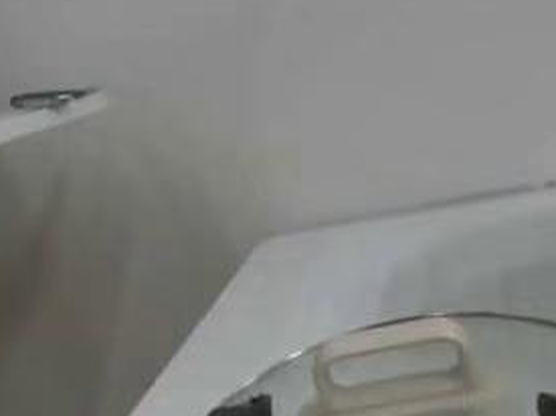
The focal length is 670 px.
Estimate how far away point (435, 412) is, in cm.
35.6
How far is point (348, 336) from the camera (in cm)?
36.9
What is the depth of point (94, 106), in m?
0.639
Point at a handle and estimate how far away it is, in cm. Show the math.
Pixel: (431, 330)
Endpoints: (386, 327), (398, 403)
Span in pixels = sqrt((398 - 386)**2 + (403 - 327)**2) = 77 px
Physical span ~ 4.3 cm
Depth = focal length * physical span / span in pixels = 670 * 4.3 / 77 = 37.4 cm
